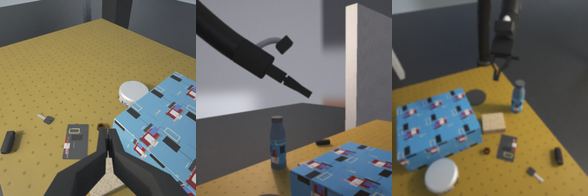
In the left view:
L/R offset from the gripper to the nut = left: 3 millimetres
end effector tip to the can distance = 277 millimetres
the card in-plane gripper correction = left: 61 millimetres / down: 120 millimetres
